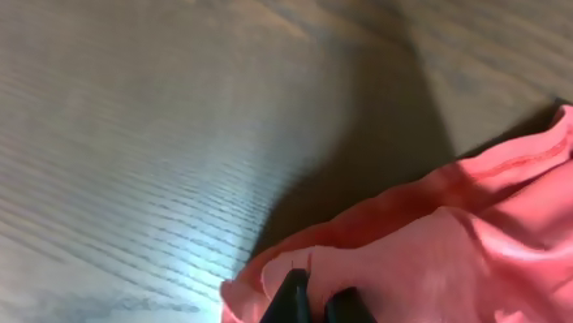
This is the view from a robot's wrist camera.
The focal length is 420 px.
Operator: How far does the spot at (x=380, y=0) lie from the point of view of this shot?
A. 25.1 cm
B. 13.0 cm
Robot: A
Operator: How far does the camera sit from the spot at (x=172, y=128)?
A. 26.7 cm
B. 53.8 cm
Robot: A
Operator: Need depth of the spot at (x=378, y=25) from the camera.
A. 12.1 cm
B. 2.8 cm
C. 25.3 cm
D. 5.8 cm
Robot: C
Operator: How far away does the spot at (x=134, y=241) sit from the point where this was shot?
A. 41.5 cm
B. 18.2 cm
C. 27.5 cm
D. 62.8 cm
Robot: C
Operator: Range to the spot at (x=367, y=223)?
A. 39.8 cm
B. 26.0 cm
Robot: B
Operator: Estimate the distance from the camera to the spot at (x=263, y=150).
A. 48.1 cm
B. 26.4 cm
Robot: B
